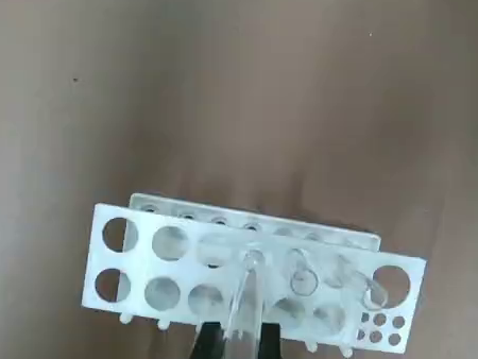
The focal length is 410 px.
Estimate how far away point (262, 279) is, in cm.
26.7
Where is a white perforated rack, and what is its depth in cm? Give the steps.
Position in the image: (178, 265)
Opposite edges: (89, 253), (416, 301)
Size in the image = √((416 - 89)² + (301 - 253)²) = 331 px
True size ≈ 22.0 cm
Depth = focal length × true size / size in the image = 410 × 22.0 / 331 = 27.3 cm
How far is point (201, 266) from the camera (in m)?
0.27
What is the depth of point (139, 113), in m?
0.34
